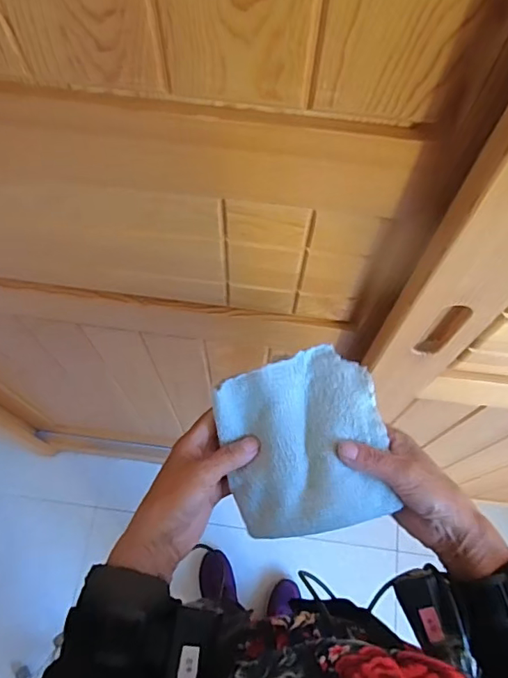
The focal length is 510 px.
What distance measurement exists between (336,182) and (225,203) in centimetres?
8.8

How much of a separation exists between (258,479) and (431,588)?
0.523ft

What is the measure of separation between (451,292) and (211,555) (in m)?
1.110

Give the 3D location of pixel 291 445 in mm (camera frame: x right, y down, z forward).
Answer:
(32, 88, 422)

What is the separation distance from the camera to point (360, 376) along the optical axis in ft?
1.465

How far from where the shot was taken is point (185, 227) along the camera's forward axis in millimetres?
425

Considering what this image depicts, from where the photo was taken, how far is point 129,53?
0.935ft

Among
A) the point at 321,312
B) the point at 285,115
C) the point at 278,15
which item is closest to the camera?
the point at 278,15

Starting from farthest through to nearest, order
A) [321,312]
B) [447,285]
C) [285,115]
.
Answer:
1. [321,312]
2. [447,285]
3. [285,115]

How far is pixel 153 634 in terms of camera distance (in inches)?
14.41

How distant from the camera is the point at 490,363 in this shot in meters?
0.511

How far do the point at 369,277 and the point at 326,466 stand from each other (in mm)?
173

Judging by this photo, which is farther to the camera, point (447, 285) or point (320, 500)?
point (320, 500)

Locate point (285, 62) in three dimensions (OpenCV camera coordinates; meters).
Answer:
(0.017, -0.151, 0.277)

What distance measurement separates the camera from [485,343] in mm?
470

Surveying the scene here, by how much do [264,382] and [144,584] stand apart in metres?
0.177

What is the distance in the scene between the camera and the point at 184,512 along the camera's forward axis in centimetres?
39.4

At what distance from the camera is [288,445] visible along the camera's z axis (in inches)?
16.58

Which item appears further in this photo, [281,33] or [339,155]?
[339,155]

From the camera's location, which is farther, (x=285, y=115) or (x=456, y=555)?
(x=456, y=555)

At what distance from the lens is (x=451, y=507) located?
40.5 centimetres

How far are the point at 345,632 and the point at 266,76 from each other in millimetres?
432

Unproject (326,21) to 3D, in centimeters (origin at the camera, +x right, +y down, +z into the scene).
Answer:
(3.6, -15.9, 25.4)
